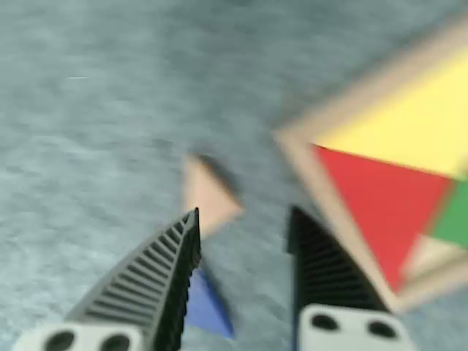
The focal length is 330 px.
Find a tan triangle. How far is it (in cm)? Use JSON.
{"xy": [207, 194], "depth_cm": 15.0}
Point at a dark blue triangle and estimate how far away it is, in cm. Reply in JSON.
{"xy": [207, 314], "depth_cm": 17.8}
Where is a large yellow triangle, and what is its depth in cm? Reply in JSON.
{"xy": [414, 128], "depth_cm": 14.0}
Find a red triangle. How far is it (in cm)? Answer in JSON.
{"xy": [392, 200], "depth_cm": 15.4}
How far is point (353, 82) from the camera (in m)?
0.14
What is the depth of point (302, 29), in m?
0.13
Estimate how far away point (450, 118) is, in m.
0.14
